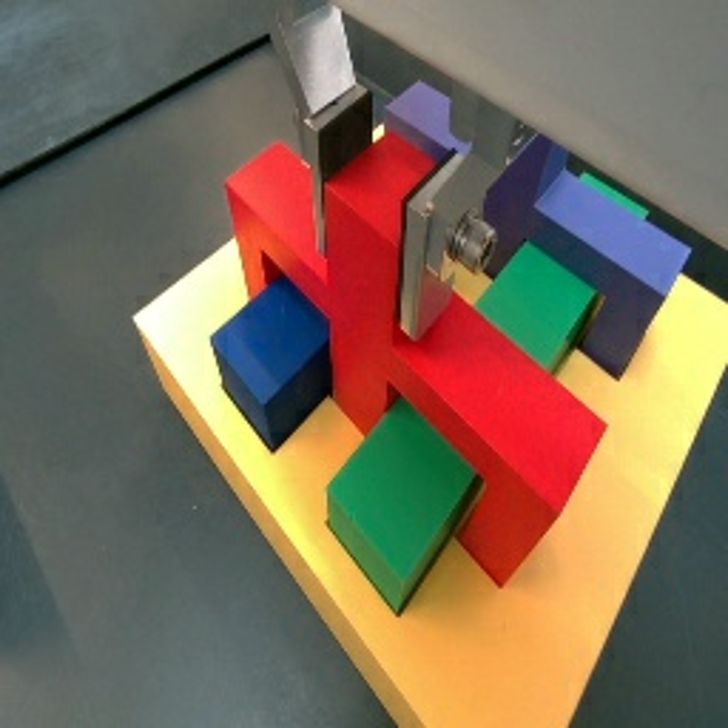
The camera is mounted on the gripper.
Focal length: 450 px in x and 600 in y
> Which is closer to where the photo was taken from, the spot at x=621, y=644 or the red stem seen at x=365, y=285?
The red stem seen at x=365, y=285
